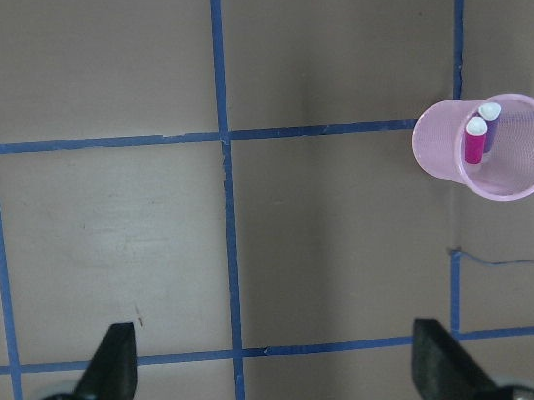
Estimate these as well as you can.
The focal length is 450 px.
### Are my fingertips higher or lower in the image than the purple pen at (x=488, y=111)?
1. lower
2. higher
1. lower

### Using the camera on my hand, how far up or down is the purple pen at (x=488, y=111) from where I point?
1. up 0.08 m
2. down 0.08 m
1. up 0.08 m

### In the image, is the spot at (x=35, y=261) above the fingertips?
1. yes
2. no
1. yes

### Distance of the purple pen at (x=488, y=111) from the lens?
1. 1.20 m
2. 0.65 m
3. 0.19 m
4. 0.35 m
4. 0.35 m

